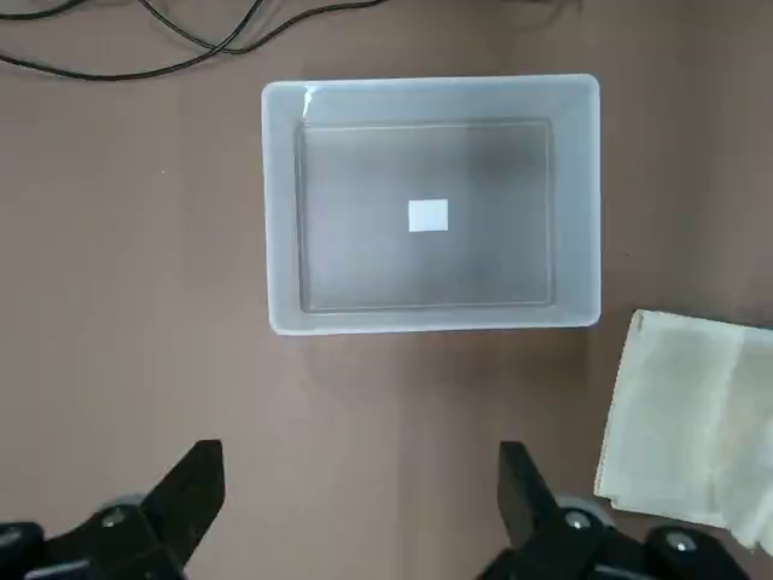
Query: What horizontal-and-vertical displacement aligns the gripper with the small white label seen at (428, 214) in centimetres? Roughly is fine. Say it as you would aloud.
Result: Right by five centimetres / up by ten centimetres
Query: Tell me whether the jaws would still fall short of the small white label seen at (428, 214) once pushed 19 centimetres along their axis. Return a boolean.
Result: True
